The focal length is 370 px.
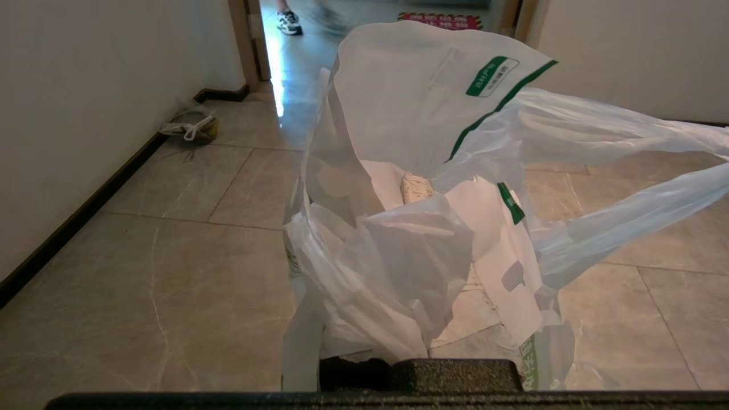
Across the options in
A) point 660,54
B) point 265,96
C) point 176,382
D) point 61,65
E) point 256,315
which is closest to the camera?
point 176,382

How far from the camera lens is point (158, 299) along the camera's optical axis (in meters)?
0.916

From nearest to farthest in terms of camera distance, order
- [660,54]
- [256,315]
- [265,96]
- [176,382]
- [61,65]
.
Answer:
1. [176,382]
2. [256,315]
3. [61,65]
4. [660,54]
5. [265,96]

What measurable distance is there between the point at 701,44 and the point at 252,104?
178.5 centimetres

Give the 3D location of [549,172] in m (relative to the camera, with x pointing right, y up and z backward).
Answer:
(0.663, 0.119, -1.315)

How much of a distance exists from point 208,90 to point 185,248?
94.8 centimetres

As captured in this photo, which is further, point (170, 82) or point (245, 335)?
point (170, 82)

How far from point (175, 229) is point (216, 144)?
46.0 cm

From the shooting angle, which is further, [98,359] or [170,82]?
[170,82]

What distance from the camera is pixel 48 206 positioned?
100.3 cm

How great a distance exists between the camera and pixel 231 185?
4.108ft

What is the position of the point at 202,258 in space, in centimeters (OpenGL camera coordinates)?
(-44.9, -14.5, -101.7)

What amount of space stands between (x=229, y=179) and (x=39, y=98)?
0.535 m

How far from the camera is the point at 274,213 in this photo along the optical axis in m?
1.151

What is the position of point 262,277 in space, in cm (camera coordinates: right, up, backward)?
(-26.8, -18.9, -96.9)

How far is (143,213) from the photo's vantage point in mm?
1143

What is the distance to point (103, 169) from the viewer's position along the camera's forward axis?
3.856 feet

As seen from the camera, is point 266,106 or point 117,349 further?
point 266,106

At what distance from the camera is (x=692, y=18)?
4.205ft

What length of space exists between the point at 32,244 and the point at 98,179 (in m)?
0.273

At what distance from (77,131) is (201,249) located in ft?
1.674

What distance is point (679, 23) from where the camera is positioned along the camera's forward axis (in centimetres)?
129.3

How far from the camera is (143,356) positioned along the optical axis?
809mm
